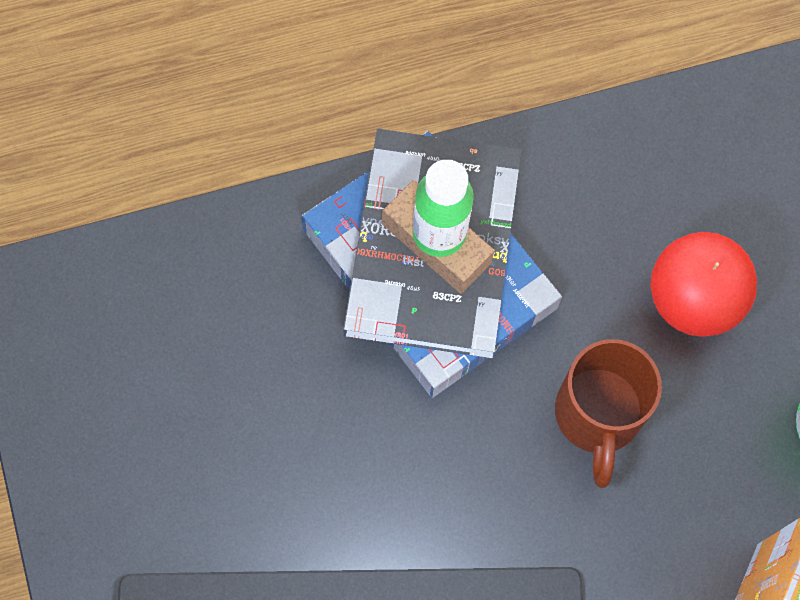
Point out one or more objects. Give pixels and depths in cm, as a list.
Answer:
- mug (608, 398): 122.4 cm

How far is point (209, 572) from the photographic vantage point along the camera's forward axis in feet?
3.824

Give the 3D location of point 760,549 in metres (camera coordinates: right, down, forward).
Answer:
(0.280, 0.194, 1.171)

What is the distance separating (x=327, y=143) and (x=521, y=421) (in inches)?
44.36

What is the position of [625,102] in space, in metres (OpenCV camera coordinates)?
(0.196, -0.172, 1.312)

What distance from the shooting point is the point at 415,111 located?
2.296 meters

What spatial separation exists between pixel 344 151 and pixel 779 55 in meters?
1.031

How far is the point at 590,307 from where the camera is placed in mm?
1252

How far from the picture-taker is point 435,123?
229.1 cm

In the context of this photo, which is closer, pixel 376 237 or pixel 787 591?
pixel 787 591

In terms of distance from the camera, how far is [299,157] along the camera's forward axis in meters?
2.268

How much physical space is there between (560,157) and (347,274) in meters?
0.220

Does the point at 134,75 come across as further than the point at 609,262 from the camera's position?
Yes

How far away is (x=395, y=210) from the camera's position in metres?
1.183

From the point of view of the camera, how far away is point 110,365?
1226 millimetres

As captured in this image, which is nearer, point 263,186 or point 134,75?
point 263,186

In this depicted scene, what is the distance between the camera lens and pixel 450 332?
1.187 meters

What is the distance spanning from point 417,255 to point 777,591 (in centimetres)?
37.9
